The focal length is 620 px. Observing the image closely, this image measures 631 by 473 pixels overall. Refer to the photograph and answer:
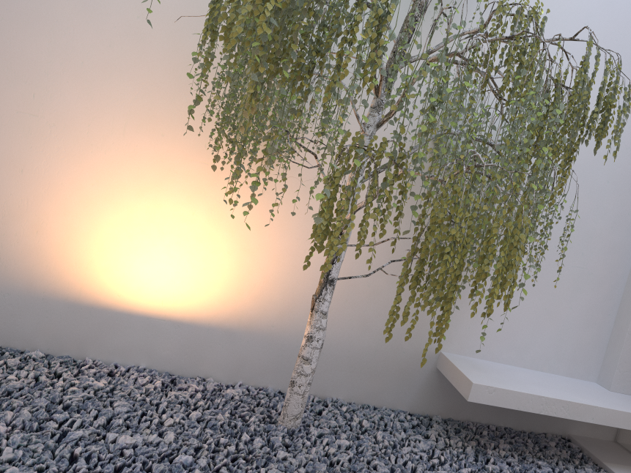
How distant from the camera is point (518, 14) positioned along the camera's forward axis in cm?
242

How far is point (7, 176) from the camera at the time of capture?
11.8 feet

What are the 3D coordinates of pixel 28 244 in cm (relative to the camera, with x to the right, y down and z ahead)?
(-138, 5, 362)

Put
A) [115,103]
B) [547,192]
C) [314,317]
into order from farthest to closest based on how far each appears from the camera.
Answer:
[115,103], [314,317], [547,192]

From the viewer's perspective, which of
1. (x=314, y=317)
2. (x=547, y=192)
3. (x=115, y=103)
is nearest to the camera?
(x=547, y=192)

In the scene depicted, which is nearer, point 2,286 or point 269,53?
point 269,53

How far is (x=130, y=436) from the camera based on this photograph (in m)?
2.76

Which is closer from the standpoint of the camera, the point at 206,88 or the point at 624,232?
the point at 206,88

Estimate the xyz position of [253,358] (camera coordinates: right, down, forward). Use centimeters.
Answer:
(-33, 70, 373)

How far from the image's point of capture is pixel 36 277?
364 centimetres

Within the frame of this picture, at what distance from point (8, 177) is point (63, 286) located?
587 millimetres

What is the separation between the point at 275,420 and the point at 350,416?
48 centimetres

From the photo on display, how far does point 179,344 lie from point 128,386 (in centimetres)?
40

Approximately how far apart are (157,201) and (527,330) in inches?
90.5

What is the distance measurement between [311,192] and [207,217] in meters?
1.08

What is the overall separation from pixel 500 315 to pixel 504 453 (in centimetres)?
89

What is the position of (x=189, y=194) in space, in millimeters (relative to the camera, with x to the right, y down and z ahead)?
(-647, -219, 3646)

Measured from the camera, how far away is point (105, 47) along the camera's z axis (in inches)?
141

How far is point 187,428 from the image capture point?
2.95 metres

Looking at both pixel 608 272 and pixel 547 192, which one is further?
pixel 608 272

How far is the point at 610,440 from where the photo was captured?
3.91 m

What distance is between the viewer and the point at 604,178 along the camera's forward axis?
3.78 m

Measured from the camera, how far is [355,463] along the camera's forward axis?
9.46ft
